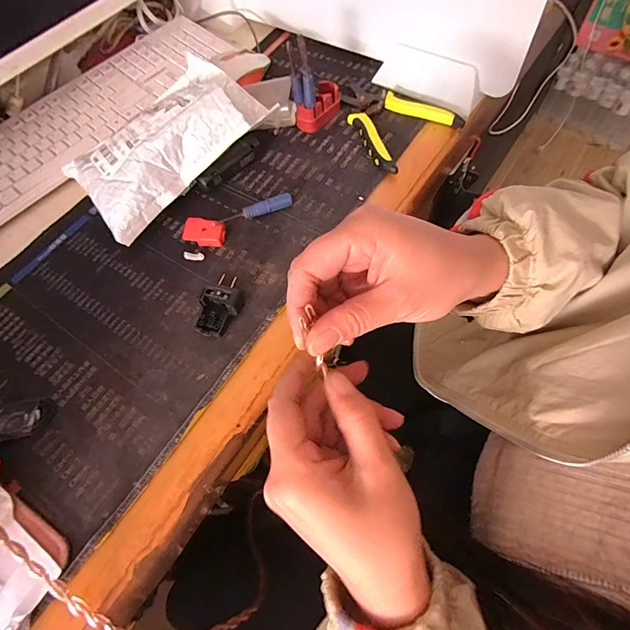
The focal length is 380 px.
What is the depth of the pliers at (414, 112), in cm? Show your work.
Edge pixels: (376, 166), (452, 111)
Actual size across the view ≈ 11.5 cm
Size in pixels = √((452 - 376)² + (166 - 111)²) = 94 px
Depth = focal length · actual size / size in pixels = 380 · 11.5 / 94 = 46.5 cm
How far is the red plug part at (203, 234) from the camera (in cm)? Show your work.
Edge pixels: (183, 229), (225, 237)
Actual size across the view ≈ 4.6 cm
Size in pixels = √((225 - 183)² + (237 - 229)²) = 43 px
Depth = focal length · actual size / size in pixels = 380 · 4.6 / 43 = 40.7 cm
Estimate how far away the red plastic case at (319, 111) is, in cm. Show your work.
Edge pixels: (338, 86), (299, 130)
Actual size across the view ≈ 7.2 cm
Size in pixels = √((338 - 299)² + (130 - 86)²) = 59 px
Depth = focal length · actual size / size in pixels = 380 · 7.2 / 59 = 46.4 cm
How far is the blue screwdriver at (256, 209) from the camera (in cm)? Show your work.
Edge pixels: (220, 222), (292, 197)
Actual size across the view ≈ 8.2 cm
Size in pixels = √((292 - 220)² + (222 - 197)²) = 76 px
Depth = focal length · actual size / size in pixels = 380 · 8.2 / 76 = 41.0 cm
